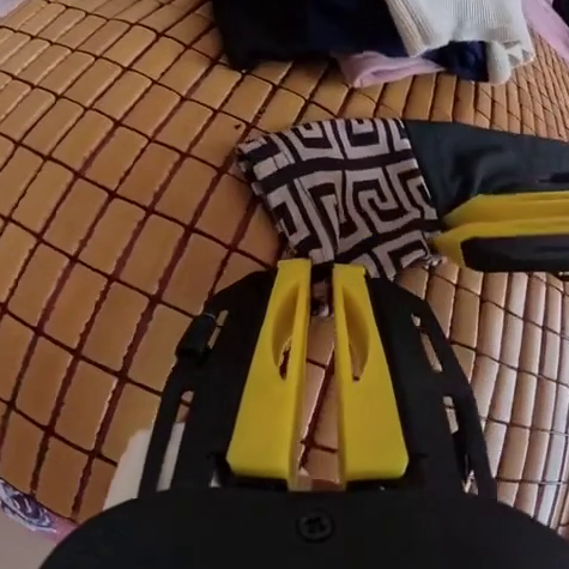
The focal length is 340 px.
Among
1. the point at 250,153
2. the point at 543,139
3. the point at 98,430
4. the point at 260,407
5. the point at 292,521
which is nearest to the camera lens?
the point at 292,521

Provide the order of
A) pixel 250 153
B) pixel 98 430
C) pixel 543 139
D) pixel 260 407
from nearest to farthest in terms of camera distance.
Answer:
1. pixel 260 407
2. pixel 98 430
3. pixel 250 153
4. pixel 543 139

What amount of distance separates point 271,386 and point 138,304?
0.104 m

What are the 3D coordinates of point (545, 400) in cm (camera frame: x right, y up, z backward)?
(19.4, -9.3, -19.8)

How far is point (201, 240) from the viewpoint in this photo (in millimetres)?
172

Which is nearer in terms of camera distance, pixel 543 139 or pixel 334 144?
pixel 334 144

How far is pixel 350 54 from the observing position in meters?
0.197

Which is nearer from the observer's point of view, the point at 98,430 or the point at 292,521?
the point at 292,521

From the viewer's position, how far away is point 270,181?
0.179 m

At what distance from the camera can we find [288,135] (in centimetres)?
18.7

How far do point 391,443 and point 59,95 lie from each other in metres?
0.246

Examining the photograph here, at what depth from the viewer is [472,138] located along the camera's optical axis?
239 mm

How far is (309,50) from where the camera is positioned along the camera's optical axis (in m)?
0.193

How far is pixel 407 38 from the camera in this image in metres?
0.169

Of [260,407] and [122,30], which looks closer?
[260,407]

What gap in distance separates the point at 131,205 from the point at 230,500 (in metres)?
0.155

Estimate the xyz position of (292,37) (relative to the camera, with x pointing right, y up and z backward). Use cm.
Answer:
(0.1, 16.2, -18.6)

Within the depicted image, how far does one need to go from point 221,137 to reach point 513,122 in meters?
0.314

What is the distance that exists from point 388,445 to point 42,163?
20.9 cm

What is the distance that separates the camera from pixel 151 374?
0.151 meters

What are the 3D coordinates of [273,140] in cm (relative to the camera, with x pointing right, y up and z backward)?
(-0.8, 8.2, -18.4)

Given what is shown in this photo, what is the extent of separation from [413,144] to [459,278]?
10.1 cm

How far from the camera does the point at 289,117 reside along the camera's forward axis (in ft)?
0.668
